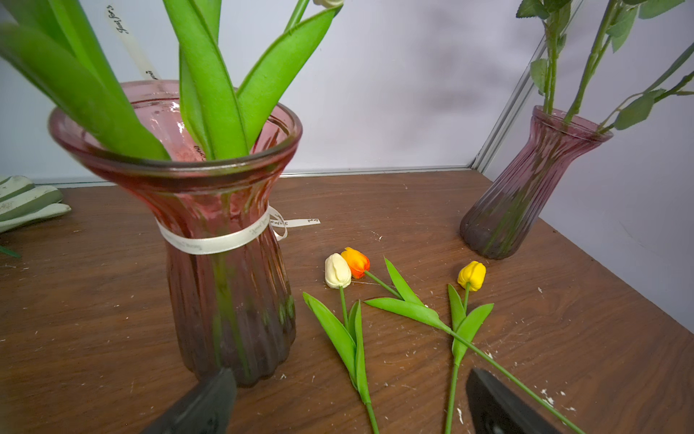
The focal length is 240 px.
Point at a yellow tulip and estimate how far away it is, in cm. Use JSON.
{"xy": [473, 273], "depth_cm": 36.3}
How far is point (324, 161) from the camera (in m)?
0.55
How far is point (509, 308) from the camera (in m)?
0.37
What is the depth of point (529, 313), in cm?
37.0
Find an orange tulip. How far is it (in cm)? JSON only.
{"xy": [358, 261], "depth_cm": 33.7}
